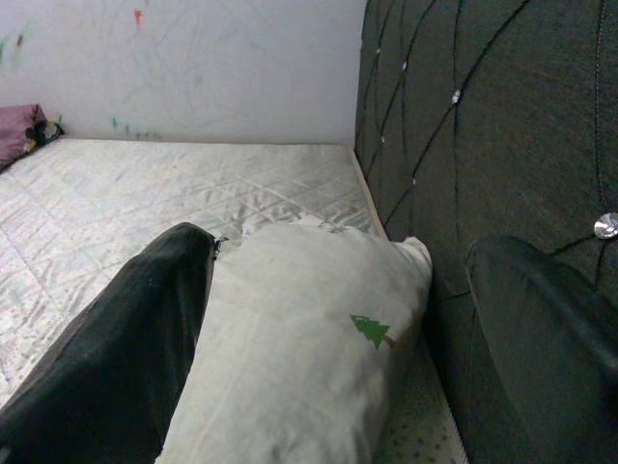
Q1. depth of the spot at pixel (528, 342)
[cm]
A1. 7.7 cm

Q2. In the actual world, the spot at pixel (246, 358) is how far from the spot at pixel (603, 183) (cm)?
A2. 32.3 cm

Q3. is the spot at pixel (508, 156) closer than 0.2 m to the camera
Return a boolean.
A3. False

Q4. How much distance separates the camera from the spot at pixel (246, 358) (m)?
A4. 0.378 m

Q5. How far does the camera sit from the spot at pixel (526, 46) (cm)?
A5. 36.1 cm

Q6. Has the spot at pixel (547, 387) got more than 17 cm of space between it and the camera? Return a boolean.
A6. False

